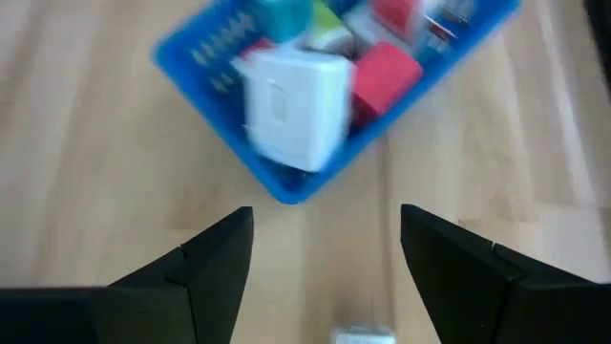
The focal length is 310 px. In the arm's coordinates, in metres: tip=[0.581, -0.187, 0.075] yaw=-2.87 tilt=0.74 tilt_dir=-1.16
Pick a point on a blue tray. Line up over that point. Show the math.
Blue tray: at (285, 186)
Where the gripper would land: (337, 248)
Error right in the image ≈ -0.020 m
Error up in the image ≈ 0.020 m
Image right, in the arm's axes = (cos(yaw), sin(yaw)) = (cos(-2.87), sin(-2.87)) = (-0.963, -0.268)
Image up, in the arm's axes = (-sin(yaw), cos(yaw)) = (0.268, -0.963)
Move = error right × image right + error up × image up = -0.020 × (-0.963, -0.268) + 0.020 × (0.268, -0.963) = (0.025, -0.014) m
New position = tip + move = (0.581, -0.187) + (0.025, -0.014) = (0.606, -0.201) m
Distance to move = √(0.025² + (-0.014)²) = 0.029 m
Already lined up (within 0.02 m)? 0.029 ≥ 0.02, so no
